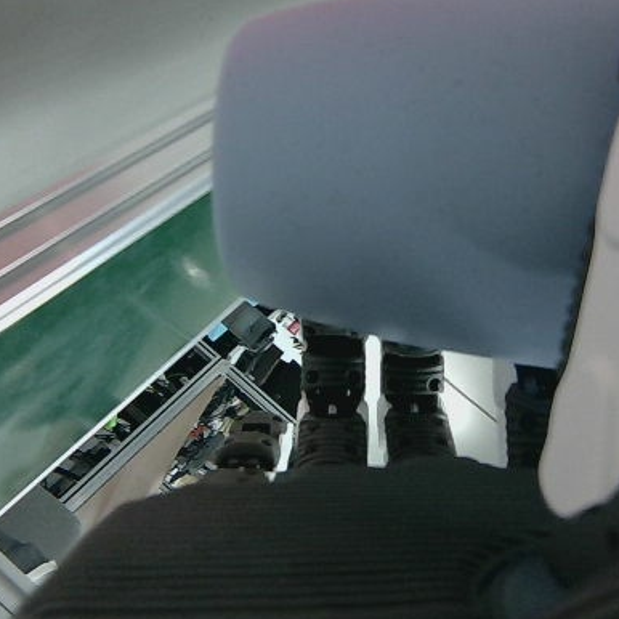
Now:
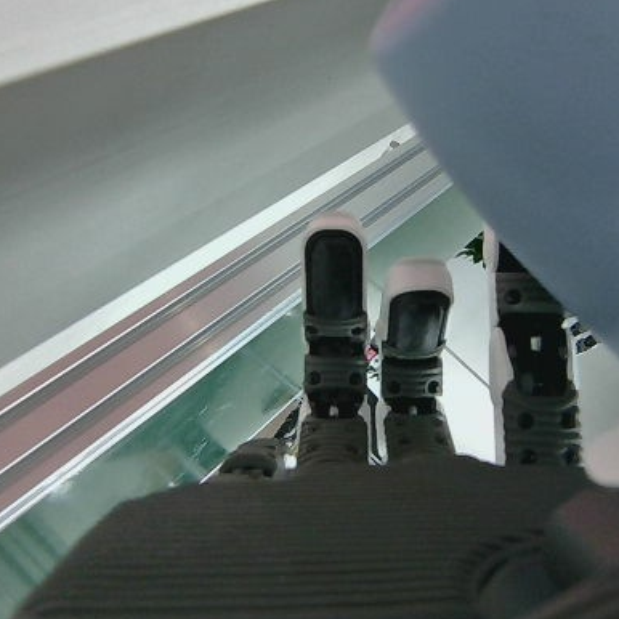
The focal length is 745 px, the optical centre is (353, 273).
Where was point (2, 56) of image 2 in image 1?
out of view
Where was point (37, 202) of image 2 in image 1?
out of view
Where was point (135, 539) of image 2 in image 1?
on the gripper
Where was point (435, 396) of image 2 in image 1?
on the gripper
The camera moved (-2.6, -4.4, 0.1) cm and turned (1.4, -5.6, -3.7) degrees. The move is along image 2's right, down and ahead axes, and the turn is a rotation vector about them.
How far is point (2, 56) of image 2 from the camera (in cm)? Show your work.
Same point in image 1: out of view, so can't triangulate
Estimated depth ≈ 39.6 cm
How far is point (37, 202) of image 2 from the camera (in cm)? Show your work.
Same point in image 1: out of view, so can't triangulate
Estimated depth ≈ 50.8 cm
